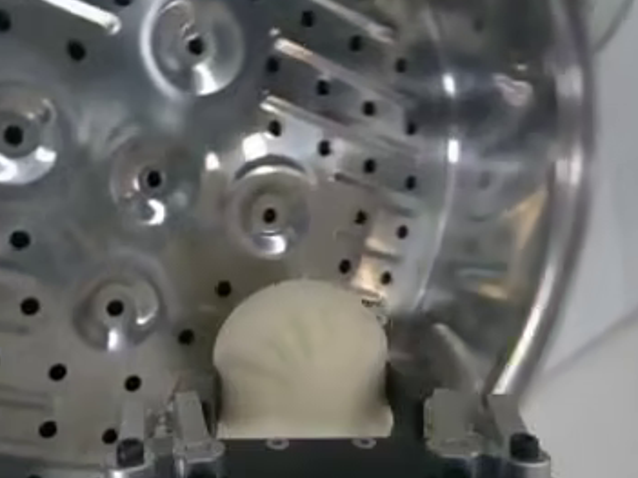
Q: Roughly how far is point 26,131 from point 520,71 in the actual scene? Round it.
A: 7 inches.
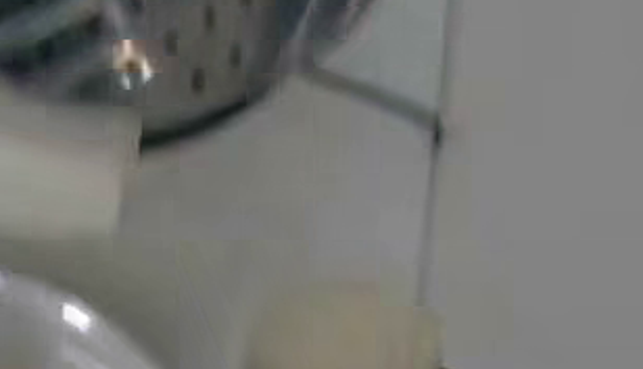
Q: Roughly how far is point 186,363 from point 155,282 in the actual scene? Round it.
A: 2 inches.
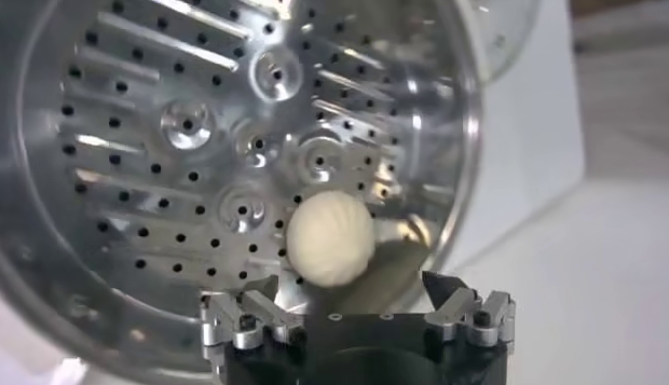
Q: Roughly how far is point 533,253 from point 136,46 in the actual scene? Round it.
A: 24 inches.
